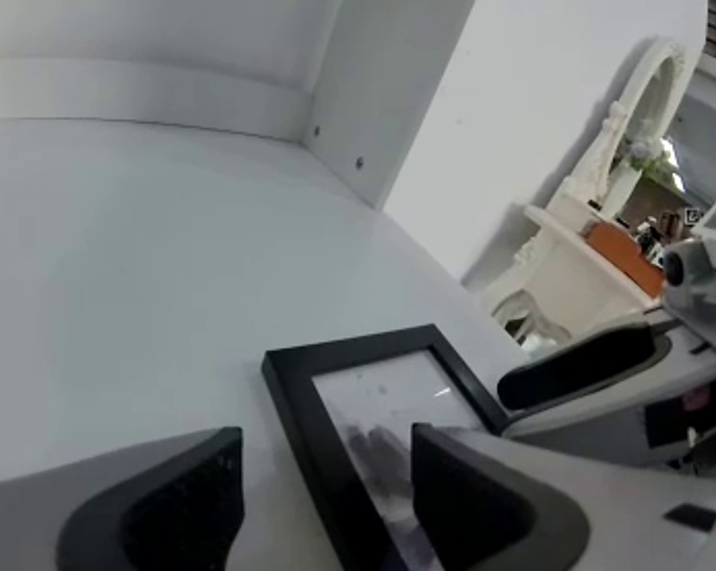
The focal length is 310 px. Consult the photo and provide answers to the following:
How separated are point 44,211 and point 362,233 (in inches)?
10.35

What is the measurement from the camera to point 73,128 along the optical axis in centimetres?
25.2

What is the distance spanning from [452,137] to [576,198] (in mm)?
544

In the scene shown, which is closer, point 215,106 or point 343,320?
point 343,320

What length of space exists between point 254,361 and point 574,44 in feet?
3.31

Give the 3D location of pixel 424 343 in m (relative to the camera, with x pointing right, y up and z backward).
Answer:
(0.039, -0.034, -0.182)

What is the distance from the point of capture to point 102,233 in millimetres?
159

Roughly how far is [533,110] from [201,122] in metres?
0.78

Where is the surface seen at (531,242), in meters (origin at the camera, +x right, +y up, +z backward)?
(0.538, 0.131, -0.911)

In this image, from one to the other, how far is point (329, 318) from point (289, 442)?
8.3 centimetres

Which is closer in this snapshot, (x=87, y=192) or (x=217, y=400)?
(x=217, y=400)

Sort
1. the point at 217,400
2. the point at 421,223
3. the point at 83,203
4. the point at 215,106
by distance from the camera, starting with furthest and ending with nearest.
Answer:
the point at 421,223, the point at 215,106, the point at 83,203, the point at 217,400

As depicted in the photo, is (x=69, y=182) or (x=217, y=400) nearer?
(x=217, y=400)

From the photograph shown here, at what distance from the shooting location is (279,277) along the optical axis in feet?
0.65

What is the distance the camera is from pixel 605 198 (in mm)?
1079

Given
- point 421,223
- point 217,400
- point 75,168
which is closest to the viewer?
point 217,400

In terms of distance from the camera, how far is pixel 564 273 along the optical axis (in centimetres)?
85.5

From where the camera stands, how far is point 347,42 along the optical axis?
37.0 centimetres

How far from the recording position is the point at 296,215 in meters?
0.27

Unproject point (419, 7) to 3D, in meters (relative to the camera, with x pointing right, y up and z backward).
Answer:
(0.075, 0.303, -0.271)

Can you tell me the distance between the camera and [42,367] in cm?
8.9

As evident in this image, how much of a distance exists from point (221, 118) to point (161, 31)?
0.487 feet

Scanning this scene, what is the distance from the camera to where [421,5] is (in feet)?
0.88
